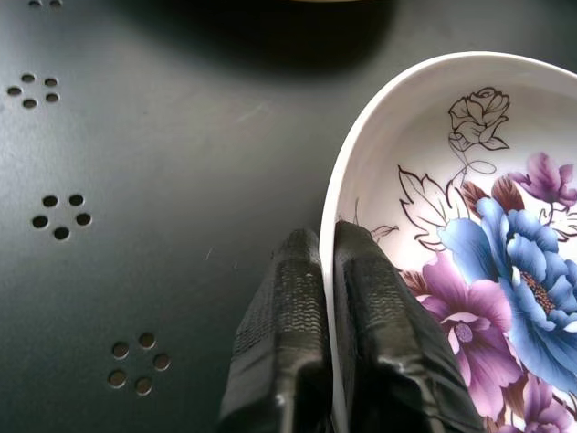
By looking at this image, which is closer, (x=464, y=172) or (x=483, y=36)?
(x=464, y=172)

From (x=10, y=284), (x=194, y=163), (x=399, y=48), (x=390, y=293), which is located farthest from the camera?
(x=399, y=48)

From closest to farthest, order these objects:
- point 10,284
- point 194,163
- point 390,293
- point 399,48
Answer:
point 390,293
point 10,284
point 194,163
point 399,48

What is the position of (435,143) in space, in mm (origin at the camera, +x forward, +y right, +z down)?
(145, 58, -29)

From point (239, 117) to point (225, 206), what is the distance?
41 mm

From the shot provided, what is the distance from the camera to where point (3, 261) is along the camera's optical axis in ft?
0.361

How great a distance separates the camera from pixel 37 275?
0.112m

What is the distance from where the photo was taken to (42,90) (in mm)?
137

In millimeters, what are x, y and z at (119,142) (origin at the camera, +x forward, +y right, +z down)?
(134, -62, -27)

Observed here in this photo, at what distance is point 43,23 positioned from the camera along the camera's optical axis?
0.152 meters

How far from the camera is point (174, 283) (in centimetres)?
12.1

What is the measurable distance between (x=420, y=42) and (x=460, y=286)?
132 millimetres

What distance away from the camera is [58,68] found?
14.3 centimetres

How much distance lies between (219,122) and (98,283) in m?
0.074

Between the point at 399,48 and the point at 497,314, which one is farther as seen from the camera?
the point at 399,48

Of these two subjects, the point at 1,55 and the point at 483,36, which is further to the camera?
the point at 483,36

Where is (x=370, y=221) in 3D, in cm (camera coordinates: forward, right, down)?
(12.9, 2.9, 0.2)

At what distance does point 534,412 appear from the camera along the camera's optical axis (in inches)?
4.77

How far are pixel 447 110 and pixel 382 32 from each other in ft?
0.251

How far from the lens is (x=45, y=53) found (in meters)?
0.145

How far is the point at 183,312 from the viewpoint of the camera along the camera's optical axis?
11.8 centimetres

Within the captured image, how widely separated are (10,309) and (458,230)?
15.0 centimetres
